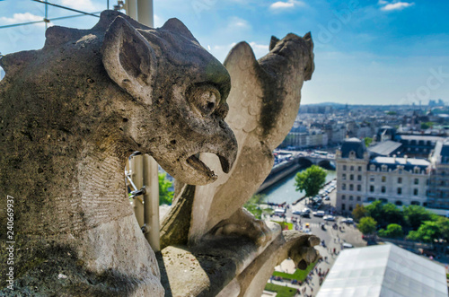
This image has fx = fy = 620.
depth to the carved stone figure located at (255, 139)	408 cm.
